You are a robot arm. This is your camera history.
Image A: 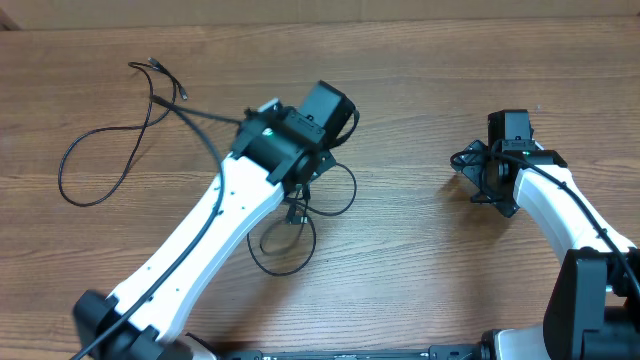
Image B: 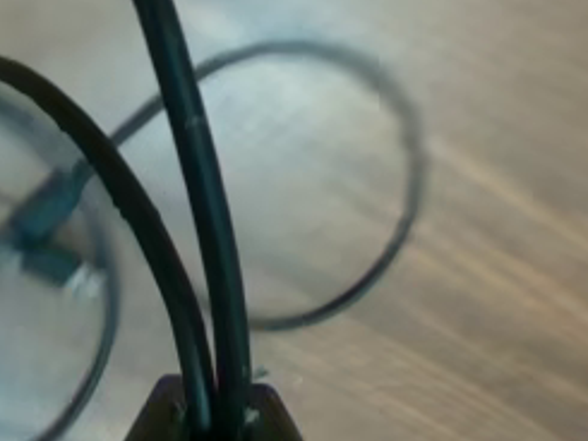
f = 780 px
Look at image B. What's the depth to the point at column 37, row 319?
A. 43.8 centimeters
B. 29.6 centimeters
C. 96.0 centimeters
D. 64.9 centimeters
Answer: B.
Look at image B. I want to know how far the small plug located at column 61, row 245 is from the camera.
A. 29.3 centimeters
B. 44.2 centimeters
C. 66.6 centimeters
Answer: A.
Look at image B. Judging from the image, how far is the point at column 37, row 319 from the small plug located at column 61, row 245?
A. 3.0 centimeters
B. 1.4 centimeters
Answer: A.
